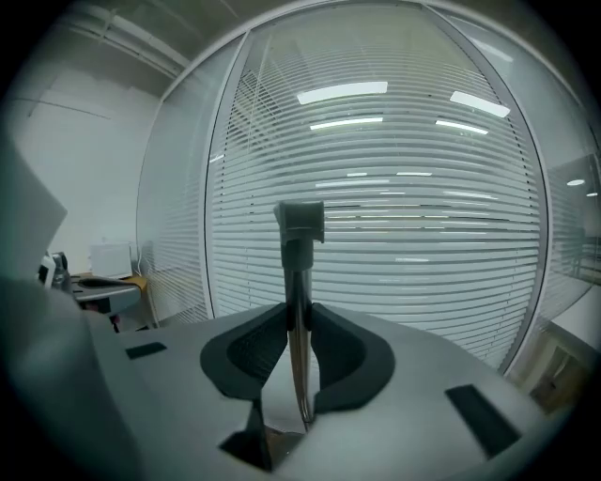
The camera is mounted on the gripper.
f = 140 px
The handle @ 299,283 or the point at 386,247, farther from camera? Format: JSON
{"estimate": "point at 386,247"}
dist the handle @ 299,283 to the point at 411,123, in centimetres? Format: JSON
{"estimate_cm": 35.4}
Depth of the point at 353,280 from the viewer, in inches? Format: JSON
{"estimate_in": 9.7}
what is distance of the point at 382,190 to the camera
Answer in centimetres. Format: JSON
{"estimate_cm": 22.5}
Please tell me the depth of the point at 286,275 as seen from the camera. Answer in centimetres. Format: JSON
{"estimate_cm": 9.5}
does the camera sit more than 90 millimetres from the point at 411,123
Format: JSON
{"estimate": true}
